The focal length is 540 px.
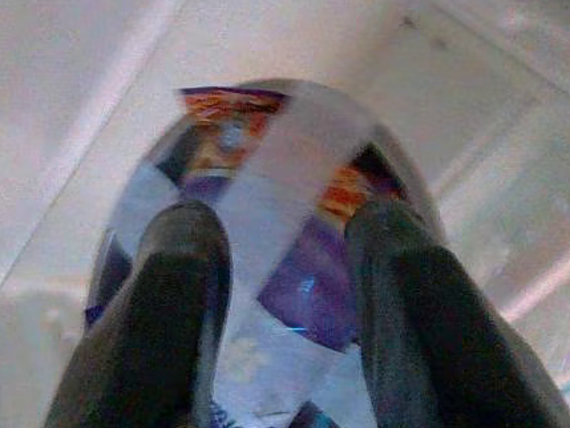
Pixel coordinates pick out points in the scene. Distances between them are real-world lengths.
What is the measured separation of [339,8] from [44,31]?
182mm

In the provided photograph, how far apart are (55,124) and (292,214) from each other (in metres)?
0.206

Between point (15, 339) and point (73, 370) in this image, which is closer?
point (73, 370)

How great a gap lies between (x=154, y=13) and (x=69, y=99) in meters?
0.066

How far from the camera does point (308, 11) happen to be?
12.89 inches

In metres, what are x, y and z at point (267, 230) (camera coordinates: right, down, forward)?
(-0.005, 0.004, 0.140)

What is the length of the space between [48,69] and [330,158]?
191 mm

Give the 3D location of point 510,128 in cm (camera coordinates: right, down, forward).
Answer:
(13.9, -5.3, 33.7)

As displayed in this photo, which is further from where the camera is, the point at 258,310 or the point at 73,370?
the point at 258,310

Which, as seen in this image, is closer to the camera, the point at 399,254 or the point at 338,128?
the point at 399,254

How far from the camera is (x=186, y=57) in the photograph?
1.005ft

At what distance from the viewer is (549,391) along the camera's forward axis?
0.220ft

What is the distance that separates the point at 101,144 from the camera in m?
0.316

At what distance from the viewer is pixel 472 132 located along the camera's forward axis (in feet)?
1.160

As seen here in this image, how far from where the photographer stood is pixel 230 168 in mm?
161

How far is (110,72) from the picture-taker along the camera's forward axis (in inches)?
11.21

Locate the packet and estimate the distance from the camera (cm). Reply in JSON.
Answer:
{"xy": [291, 146], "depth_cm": 14.9}

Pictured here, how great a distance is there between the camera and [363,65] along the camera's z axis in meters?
0.395
